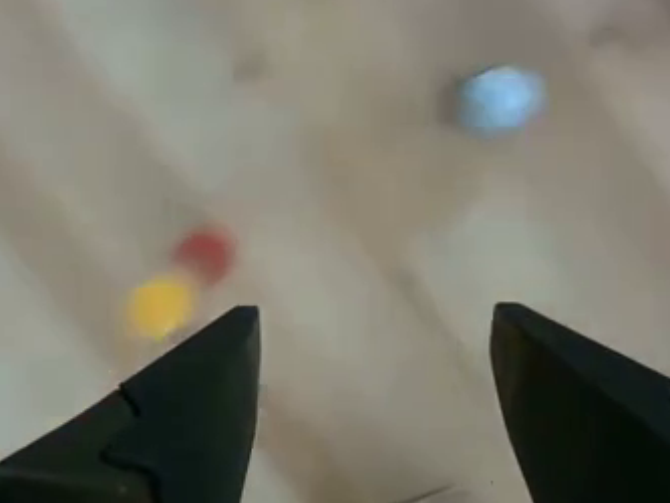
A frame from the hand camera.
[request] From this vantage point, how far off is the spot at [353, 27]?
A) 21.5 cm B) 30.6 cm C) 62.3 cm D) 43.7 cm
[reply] A) 21.5 cm
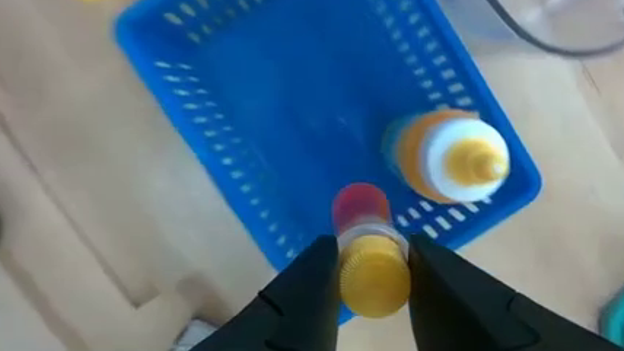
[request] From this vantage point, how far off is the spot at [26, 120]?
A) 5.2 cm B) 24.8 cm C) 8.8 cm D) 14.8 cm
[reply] B) 24.8 cm
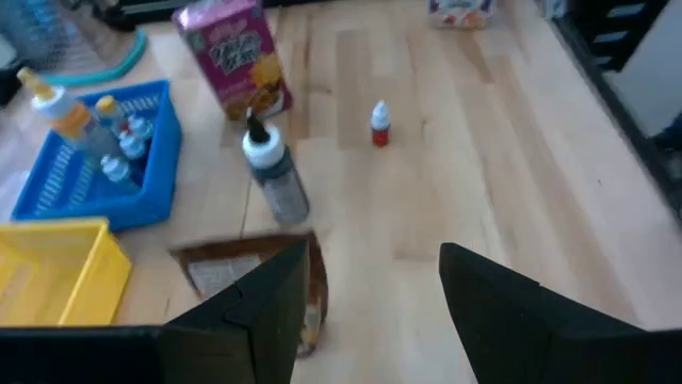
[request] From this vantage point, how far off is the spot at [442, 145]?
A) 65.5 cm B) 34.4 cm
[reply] B) 34.4 cm
